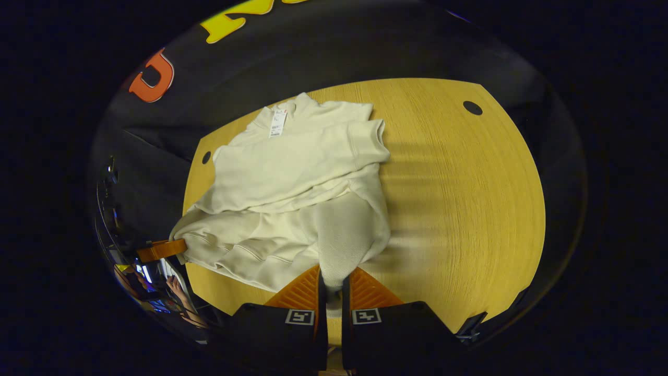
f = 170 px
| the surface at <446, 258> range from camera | 22 centimetres |
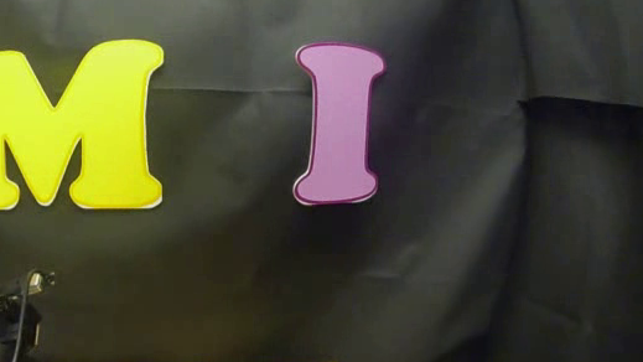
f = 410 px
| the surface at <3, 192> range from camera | 53 centimetres |
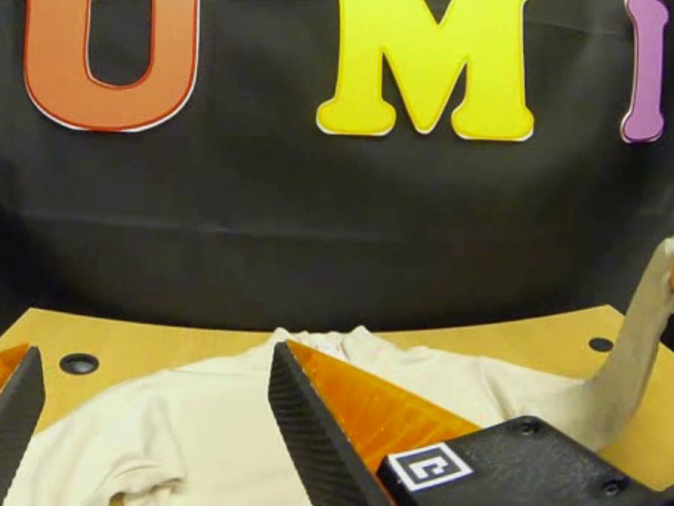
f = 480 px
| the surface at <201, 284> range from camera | 67 centimetres |
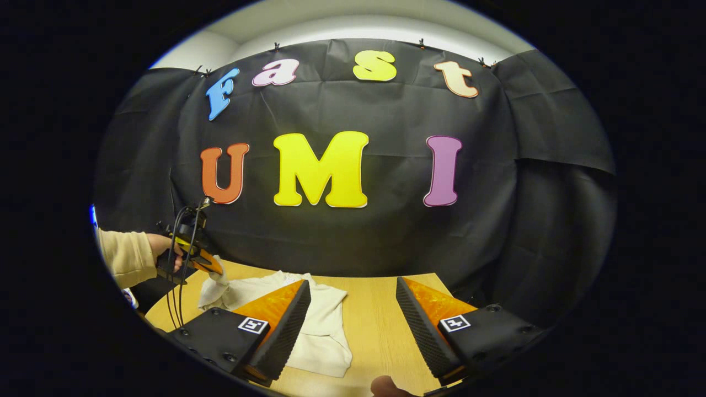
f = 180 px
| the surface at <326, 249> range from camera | 75 centimetres |
